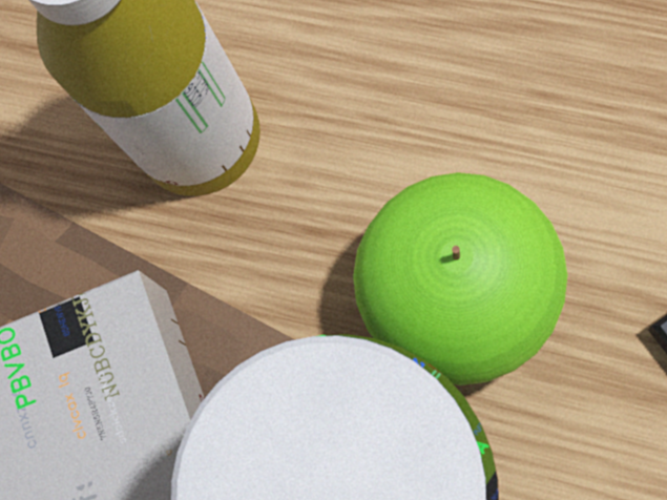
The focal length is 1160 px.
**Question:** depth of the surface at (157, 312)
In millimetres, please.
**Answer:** I'd estimate 408 mm.

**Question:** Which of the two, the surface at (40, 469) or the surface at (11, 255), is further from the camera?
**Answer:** The surface at (11, 255) is deeper.

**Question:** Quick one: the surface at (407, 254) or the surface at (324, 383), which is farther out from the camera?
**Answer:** The surface at (407, 254), it's more distant.

